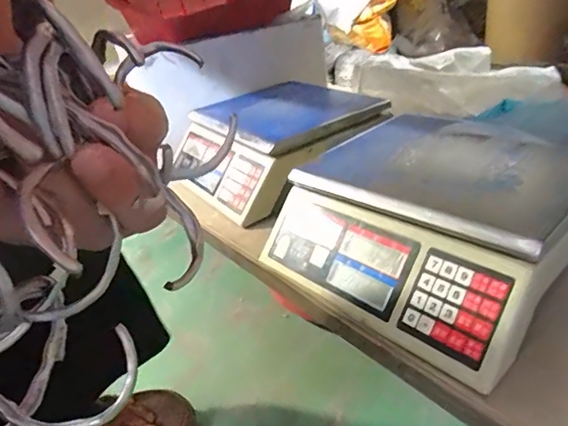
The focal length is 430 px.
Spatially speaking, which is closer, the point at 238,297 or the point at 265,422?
the point at 265,422

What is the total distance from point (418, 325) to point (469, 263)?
0.067 m

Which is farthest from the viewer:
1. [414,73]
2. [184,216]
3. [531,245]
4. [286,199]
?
[414,73]

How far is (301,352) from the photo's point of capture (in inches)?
26.03

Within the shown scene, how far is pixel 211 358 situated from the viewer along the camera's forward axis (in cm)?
73.6

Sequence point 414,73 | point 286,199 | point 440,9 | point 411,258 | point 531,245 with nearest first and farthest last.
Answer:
1. point 531,245
2. point 411,258
3. point 286,199
4. point 414,73
5. point 440,9

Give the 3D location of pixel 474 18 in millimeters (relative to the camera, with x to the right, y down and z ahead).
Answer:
(801, -816, 1745)

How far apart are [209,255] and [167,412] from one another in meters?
0.339

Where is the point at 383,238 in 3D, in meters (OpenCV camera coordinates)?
(0.095, 0.025, 0.400)

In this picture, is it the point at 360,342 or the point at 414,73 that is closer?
the point at 360,342

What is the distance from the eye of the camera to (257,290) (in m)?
0.762

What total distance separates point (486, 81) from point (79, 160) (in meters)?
0.689

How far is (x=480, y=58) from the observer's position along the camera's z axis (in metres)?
0.761

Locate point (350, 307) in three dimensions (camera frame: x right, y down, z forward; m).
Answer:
(0.063, 0.089, 0.400)

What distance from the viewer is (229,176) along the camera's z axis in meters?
0.626

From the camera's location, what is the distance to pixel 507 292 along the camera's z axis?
0.311m

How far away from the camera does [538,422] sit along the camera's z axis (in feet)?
0.939

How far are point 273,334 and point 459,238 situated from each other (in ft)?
1.422

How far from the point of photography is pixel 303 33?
88.0 cm

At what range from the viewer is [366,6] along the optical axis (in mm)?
1454

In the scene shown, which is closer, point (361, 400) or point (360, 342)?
point (360, 342)

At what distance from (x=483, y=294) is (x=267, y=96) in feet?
1.862

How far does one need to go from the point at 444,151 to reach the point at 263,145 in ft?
0.785
